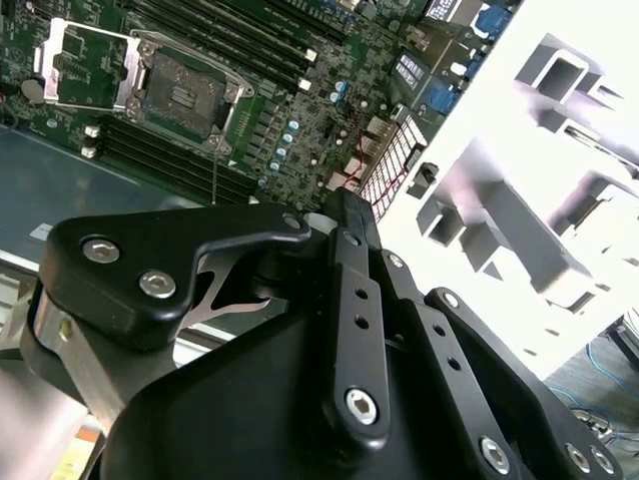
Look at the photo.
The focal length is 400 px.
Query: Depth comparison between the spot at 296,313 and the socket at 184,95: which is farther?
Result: That's the socket at 184,95.
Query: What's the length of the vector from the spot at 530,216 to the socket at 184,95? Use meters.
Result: I'd say 0.300 meters.
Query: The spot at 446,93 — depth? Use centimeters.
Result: That's 20.8 centimeters.
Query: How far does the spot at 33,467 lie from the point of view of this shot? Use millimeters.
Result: 374 millimeters, roughly.
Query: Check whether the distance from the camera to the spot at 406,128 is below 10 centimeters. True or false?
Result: False
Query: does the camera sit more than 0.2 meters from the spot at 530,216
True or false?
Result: True
